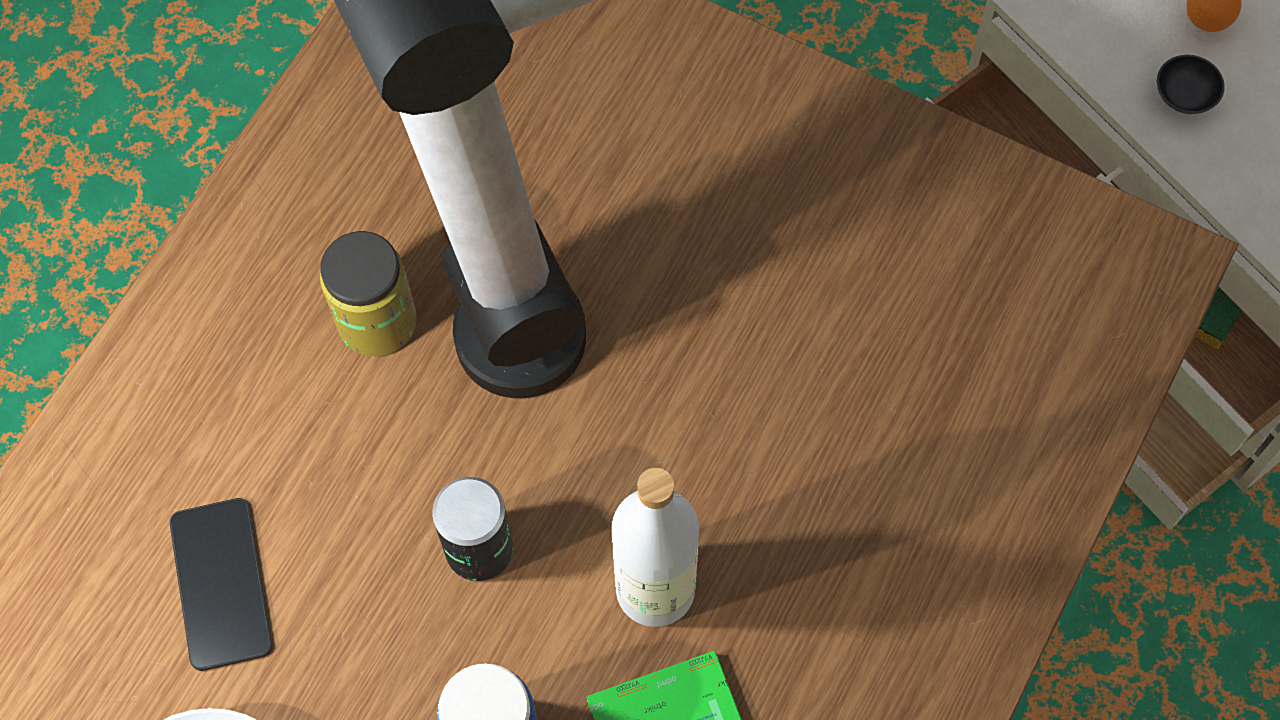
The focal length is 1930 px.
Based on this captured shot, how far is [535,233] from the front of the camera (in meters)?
1.72

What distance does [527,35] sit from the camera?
2094 mm

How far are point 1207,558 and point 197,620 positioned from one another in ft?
4.88

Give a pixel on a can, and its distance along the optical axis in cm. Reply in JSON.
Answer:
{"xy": [473, 528], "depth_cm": 175.0}

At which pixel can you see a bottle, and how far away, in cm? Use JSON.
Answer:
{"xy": [655, 551], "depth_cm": 164.9}

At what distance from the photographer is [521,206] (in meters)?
1.64

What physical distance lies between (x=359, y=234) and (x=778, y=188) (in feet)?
1.47

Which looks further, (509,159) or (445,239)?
(445,239)

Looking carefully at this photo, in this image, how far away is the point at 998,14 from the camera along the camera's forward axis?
8.260ft

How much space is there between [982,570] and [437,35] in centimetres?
83.3

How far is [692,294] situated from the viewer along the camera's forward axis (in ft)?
6.47

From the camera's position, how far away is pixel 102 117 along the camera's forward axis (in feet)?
9.79

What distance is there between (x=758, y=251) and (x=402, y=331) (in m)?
0.37

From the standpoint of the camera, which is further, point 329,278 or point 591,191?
point 591,191

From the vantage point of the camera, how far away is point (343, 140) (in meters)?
2.04

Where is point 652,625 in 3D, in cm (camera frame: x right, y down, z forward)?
(1.2, 25.2, 183.4)

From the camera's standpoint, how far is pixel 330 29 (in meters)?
2.10

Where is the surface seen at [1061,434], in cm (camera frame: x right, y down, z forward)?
(41.6, 7.4, 191.1)

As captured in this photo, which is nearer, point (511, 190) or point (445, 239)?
point (511, 190)
